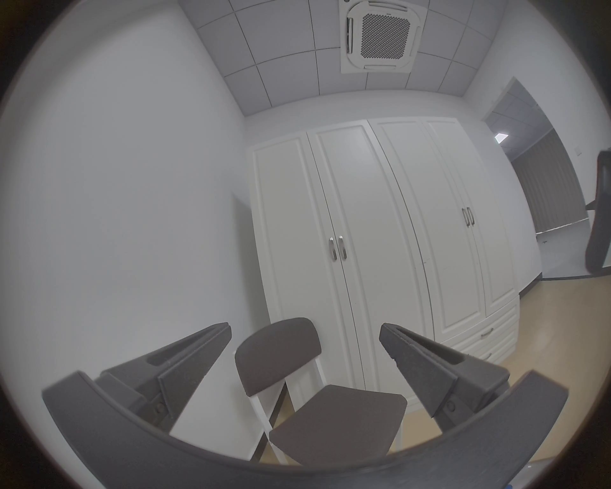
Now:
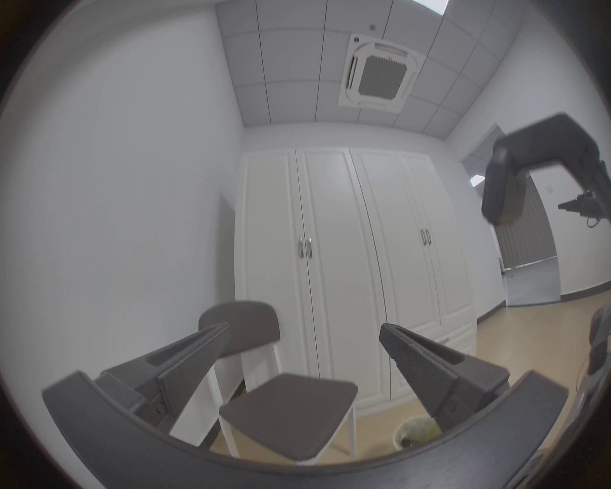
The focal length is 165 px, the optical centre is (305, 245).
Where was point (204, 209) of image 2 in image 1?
[217, 219]
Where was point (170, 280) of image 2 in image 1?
[195, 310]
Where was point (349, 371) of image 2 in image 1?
[394, 373]
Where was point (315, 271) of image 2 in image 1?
[352, 273]
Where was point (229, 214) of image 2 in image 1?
[246, 215]
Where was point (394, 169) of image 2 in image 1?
[423, 139]
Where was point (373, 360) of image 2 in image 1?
hidden
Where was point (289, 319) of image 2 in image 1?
[328, 328]
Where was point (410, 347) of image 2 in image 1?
on the gripper
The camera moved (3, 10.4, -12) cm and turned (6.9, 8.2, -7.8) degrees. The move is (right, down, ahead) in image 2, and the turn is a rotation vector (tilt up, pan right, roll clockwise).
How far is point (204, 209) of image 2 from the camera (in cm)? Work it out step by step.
Match in image 1: (217, 219)
Lens distortion: too large to triangulate
Depth ~ 94.9 cm
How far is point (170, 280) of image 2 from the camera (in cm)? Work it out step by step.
Match in image 1: (195, 310)
Lens distortion: too large to triangulate
Depth ~ 59.2 cm
